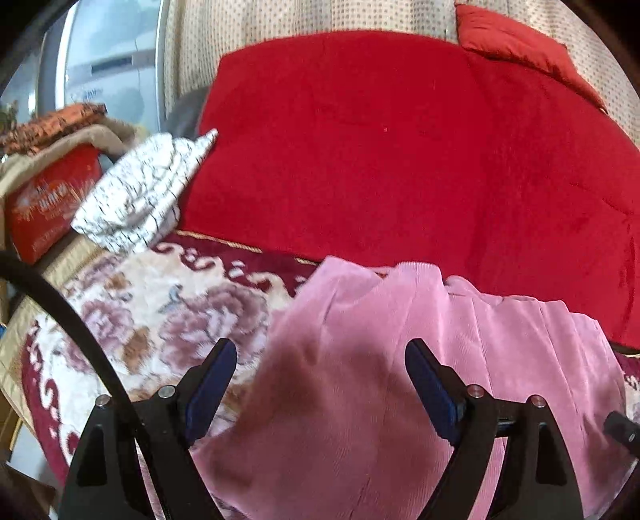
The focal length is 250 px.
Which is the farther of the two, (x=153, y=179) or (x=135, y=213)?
(x=153, y=179)

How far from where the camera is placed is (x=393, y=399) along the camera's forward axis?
14.1 cm

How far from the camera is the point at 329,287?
219mm

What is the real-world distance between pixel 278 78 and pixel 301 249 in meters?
0.390

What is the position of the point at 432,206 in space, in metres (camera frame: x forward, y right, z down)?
(0.327, 0.169, -0.103)

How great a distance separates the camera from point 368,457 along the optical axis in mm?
109

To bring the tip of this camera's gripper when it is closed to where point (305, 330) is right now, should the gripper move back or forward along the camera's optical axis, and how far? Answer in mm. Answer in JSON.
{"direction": "forward", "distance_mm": 46}

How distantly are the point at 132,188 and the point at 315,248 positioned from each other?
0.385 meters

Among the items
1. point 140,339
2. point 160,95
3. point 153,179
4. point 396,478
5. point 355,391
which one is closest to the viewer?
point 396,478

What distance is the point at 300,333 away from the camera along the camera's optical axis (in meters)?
0.174

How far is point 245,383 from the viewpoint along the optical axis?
193 millimetres

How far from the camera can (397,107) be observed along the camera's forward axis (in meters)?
0.333

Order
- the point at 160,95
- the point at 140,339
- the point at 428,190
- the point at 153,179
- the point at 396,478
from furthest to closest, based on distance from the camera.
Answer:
the point at 160,95
the point at 153,179
the point at 428,190
the point at 140,339
the point at 396,478

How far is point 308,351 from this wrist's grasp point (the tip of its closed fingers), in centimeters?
3.7

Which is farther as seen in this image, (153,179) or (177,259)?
(153,179)

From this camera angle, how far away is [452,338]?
8.48 inches

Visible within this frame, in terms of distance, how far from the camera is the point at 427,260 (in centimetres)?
33.0

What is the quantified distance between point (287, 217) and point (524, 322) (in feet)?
1.225

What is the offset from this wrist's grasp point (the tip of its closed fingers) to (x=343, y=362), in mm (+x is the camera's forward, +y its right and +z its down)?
(29, 17, 24)

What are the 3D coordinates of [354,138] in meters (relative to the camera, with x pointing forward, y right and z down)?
(0.360, 0.059, -0.227)

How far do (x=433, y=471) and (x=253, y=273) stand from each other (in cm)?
30.5

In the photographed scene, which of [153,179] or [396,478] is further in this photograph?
[153,179]

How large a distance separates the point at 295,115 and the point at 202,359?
0.431 meters

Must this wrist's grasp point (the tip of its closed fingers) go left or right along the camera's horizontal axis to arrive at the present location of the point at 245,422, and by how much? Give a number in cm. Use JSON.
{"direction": "left", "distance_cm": 4.3}

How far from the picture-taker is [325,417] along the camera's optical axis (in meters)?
0.127

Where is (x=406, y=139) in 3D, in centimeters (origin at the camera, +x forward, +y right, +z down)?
(33.5, 14.1, -22.0)
